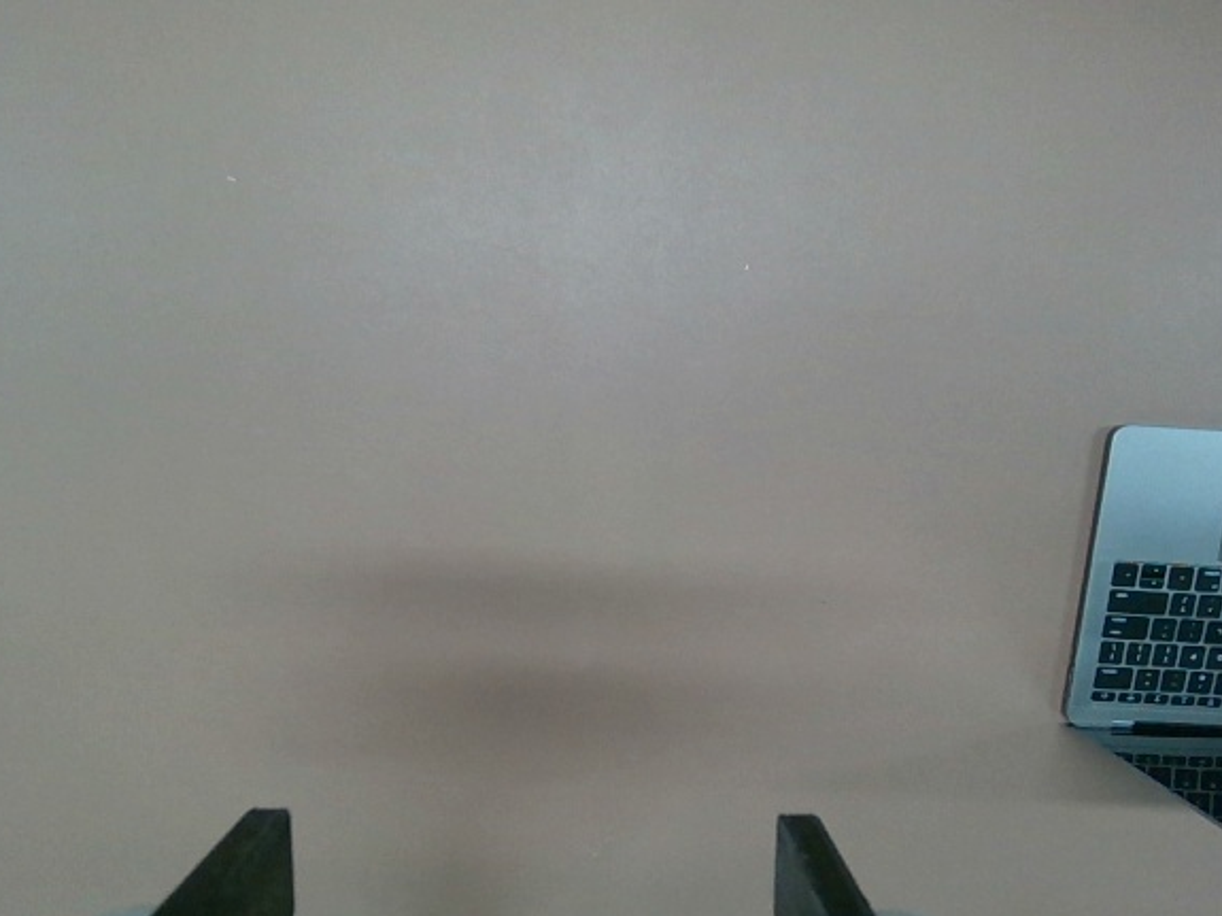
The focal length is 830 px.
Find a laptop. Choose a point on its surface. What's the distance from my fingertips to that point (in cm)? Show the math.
Where the fingertips would meet: at (537, 830), depth: about 16.4 cm
Laptop: at (1165, 670), depth: about 56.7 cm
Ahead = object depth - fingertip depth = 56.7 - 16.4 = 40.3 cm
Right of the fingertips: about 41.1 cm
Down from the fingertips: about 4.3 cm
Distance = sqrt(ahead^2 + right^2 + down^2) = sqrt(40.3^2 + 41.1^2 + 4.3^2) = 57.7 cm
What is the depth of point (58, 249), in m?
0.521
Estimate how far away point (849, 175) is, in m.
0.516
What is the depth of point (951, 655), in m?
0.570
